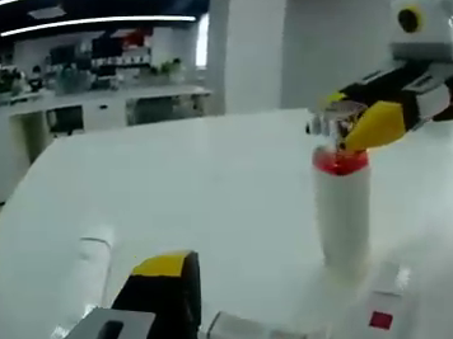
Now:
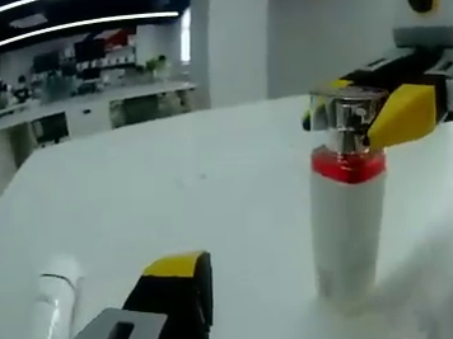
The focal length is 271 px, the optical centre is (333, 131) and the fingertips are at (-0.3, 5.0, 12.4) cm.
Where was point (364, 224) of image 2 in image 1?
[353, 210]
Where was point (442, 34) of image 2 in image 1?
[428, 50]
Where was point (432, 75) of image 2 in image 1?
[406, 91]
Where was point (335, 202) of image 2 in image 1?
[330, 192]
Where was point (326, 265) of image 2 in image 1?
[326, 243]
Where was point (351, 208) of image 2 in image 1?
[343, 197]
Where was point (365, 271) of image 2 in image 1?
[356, 251]
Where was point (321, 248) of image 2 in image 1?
[322, 229]
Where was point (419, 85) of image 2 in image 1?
[390, 102]
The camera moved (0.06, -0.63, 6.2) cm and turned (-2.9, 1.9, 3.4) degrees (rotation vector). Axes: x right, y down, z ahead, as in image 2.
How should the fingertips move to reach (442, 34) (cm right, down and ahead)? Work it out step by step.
In image 1: (428, 50)
Lens distortion: too large to triangulate
Depth by eye ≈ 19.9 cm
Right of the camera ≈ 8.9 cm
Down from the camera ≈ -7.9 cm
From the fingertips = (right, down, depth) - fingertips = (8.9, -7.9, 19.9) - (-0.3, 5.0, 12.4) = (9.2, -12.9, 7.5) cm
Between the fingers? no
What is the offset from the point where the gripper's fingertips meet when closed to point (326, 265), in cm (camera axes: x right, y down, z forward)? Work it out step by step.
In image 1: (326, 243)
Lens distortion: too large to triangulate
Depth by eye ≈ 17.0 cm
Right of the camera ≈ -0.5 cm
Down from the camera ≈ 9.3 cm
From the fingertips = (right, down, depth) - fingertips = (-0.5, 9.3, 17.0) - (-0.3, 5.0, 12.4) = (-0.2, 4.3, 4.6) cm
Between the fingers? no
